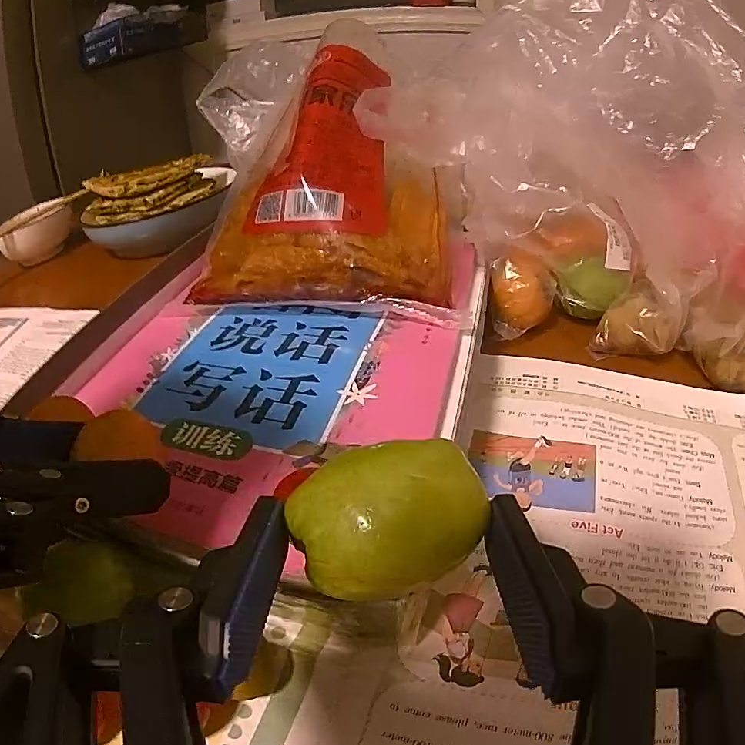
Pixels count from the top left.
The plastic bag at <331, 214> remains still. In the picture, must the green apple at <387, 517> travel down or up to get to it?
up
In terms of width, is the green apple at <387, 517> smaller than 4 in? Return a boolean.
true
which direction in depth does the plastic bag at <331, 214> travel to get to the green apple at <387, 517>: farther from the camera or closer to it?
closer
